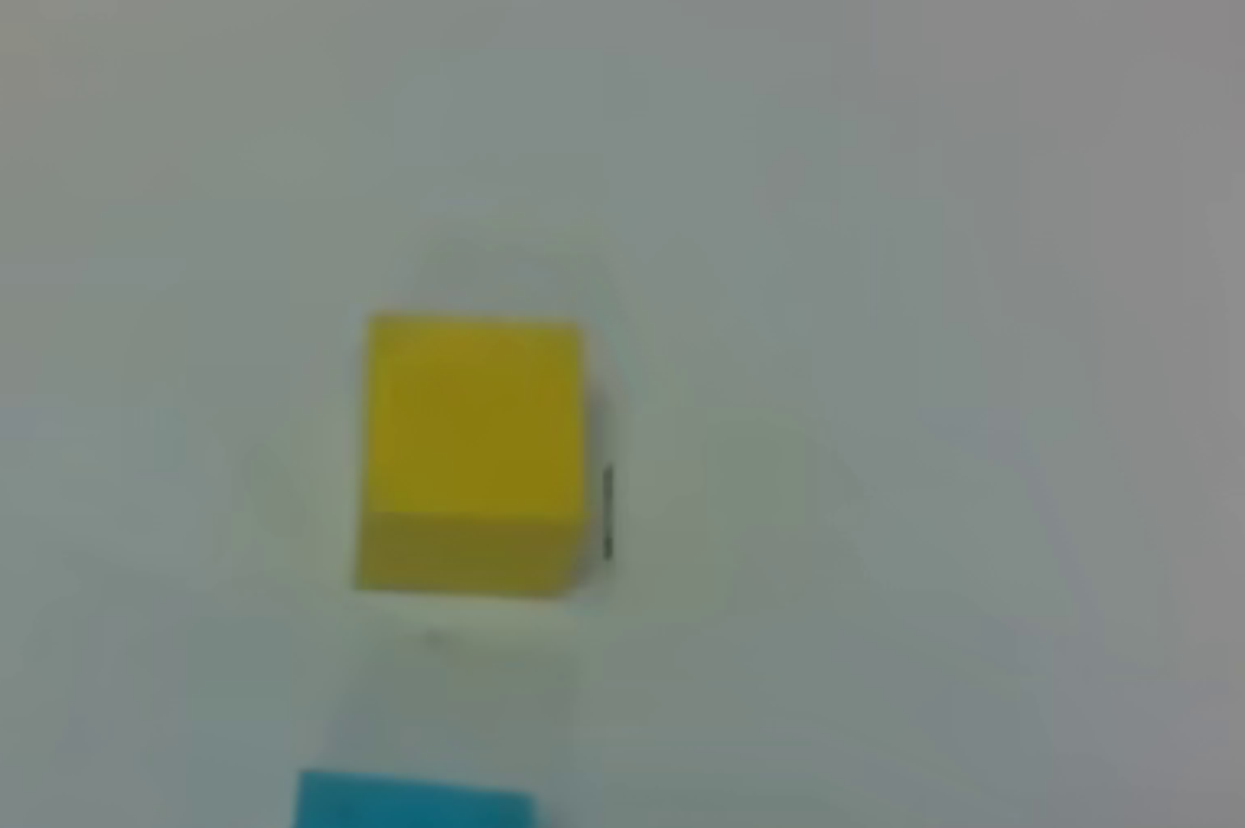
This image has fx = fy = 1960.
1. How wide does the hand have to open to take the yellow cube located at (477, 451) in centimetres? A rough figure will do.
About 4 cm
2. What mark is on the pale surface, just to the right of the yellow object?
A short dark line
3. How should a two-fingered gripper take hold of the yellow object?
By two opposite sides
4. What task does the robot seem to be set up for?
Picking up or arranging coloured blocks
